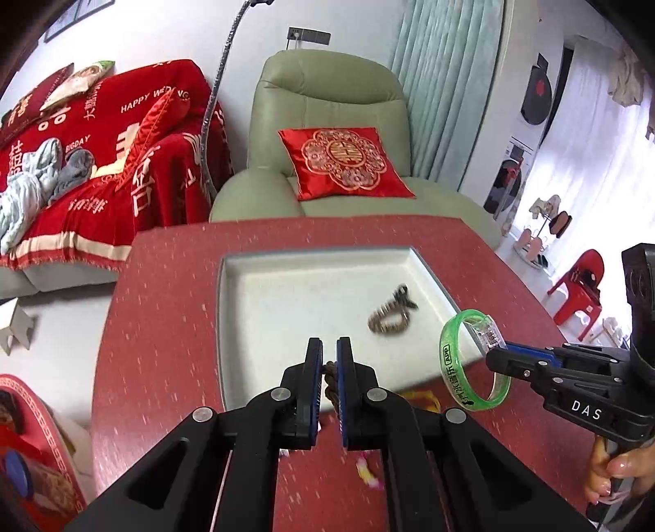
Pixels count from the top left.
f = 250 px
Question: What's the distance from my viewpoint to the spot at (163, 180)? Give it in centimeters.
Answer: 55.8 cm

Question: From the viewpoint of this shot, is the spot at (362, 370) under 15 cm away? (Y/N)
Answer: Y

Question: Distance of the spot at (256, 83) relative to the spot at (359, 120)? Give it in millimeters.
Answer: 672 mm

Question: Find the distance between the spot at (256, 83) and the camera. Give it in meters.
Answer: 1.054 m

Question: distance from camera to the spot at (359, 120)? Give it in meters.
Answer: 0.977 m

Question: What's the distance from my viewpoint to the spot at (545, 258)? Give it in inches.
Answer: 66.3 in

